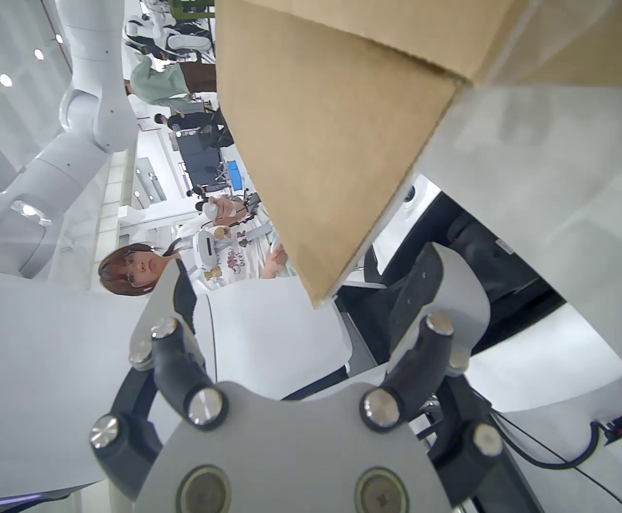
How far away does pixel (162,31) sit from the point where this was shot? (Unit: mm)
From the lens, pixel (162,31) is about 2221 millimeters away.
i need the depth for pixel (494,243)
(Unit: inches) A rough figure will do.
The camera sees pixel (494,243) at a depth of 20 inches.
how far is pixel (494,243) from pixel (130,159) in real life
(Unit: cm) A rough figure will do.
The segment joining pixel (130,159) and pixel (494,243) has a length of 683 centimeters.
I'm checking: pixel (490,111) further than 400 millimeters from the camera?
No
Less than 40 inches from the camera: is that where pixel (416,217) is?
Yes
